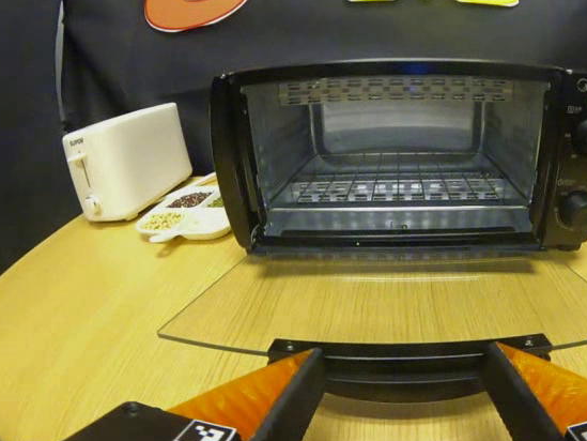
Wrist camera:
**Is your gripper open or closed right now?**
It's open.

**Depth estimate for point column 476, row 303, please. Answer in m. Roughly is fine.**
I'd estimate 0.23 m.

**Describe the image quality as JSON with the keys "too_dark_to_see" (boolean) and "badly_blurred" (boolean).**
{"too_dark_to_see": false, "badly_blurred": false}

**Seen from the camera, which is farther off, the oven door located at column 399, row 301 or point column 179, row 178?**
It's point column 179, row 178.

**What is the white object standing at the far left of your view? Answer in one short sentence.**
It's a white toaster.

**Tell me the distance from the viewpoint to point column 269, row 149. Answer in m. Roughly is fine.**
Point column 269, row 149 sits about 0.33 m away.

**closer to camera: point column 340, row 320 or point column 210, row 32?**
I'd say point column 340, row 320.

